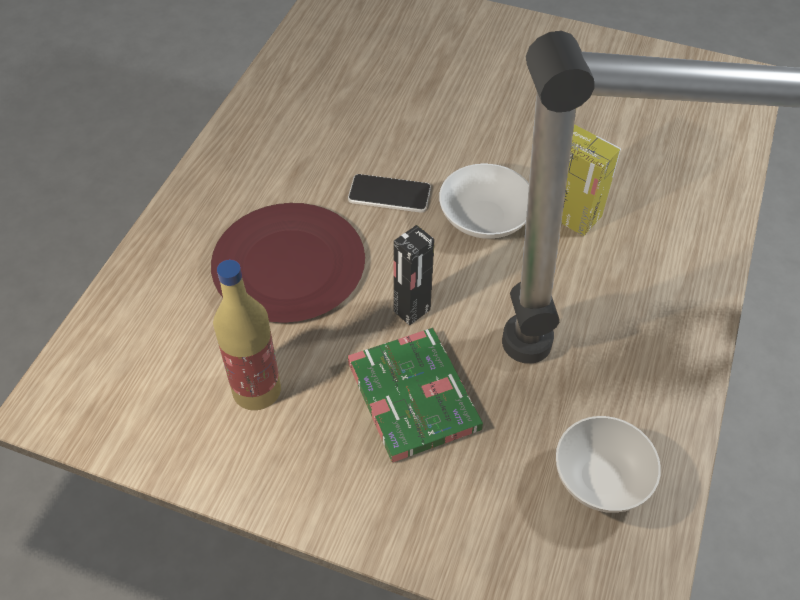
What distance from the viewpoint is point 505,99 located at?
71.42 inches

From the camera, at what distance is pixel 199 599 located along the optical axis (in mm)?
1895

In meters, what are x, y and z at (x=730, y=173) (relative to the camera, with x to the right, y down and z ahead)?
(0.620, -0.237, 1.695)

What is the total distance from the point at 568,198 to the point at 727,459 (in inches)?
35.32

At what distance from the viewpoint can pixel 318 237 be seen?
1.589m

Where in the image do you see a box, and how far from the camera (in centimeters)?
(588, 180), 150.1 centimeters

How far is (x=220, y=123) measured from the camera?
1766 mm

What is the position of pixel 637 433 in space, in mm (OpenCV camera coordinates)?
(346, 194, 1317)

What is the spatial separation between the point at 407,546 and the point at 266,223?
0.637m

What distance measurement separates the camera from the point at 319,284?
5.009 feet

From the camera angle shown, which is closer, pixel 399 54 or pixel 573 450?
pixel 573 450

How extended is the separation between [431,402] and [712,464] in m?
0.425

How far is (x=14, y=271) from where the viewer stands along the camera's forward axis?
2412 millimetres

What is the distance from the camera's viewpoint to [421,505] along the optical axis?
1295 millimetres

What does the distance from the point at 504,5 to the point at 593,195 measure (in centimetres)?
68.4

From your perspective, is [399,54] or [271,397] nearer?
[271,397]

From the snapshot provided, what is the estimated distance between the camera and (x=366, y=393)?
1379 millimetres

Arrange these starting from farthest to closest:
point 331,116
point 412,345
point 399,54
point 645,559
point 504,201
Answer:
1. point 399,54
2. point 331,116
3. point 504,201
4. point 412,345
5. point 645,559
